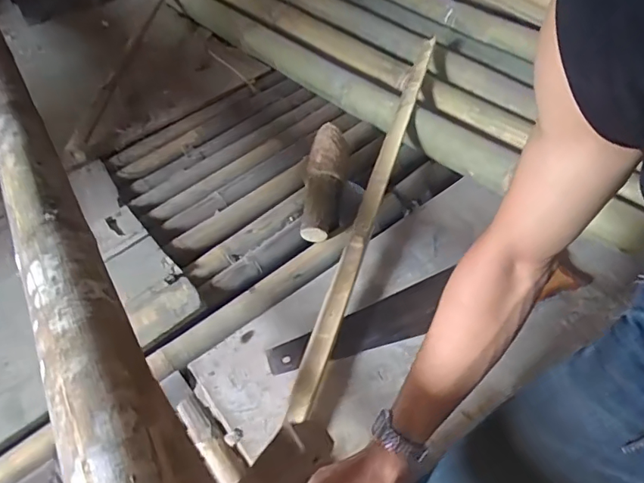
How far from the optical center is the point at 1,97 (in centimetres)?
91.6

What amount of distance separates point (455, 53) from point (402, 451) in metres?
0.955

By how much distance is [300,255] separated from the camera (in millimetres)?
931

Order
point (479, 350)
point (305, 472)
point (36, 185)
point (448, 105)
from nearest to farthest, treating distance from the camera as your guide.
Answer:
point (305, 472)
point (479, 350)
point (36, 185)
point (448, 105)

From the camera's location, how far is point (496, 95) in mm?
1078

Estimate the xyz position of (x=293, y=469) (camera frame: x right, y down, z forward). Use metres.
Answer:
(-0.024, 0.190, 0.414)

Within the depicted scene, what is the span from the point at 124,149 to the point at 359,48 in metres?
0.619

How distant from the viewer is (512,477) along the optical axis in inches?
18.14

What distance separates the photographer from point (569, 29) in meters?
0.269

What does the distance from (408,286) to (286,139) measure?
1.615 ft

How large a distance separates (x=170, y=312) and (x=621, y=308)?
0.752 m

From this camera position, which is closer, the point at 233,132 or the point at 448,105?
the point at 448,105

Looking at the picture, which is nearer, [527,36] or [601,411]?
[601,411]

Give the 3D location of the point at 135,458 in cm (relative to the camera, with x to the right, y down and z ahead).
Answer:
(-13.3, 15.5, 36.0)

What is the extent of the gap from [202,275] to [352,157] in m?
0.408

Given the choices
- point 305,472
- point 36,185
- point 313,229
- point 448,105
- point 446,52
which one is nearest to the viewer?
point 305,472

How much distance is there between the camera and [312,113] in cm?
123.2

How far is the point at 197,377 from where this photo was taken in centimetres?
78.9

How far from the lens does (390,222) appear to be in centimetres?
96.8

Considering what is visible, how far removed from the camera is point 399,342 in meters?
0.782

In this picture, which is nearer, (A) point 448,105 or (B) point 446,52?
(A) point 448,105

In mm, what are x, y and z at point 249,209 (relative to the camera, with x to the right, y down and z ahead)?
(-150, -67, 1035)

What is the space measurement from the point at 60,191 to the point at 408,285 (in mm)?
544
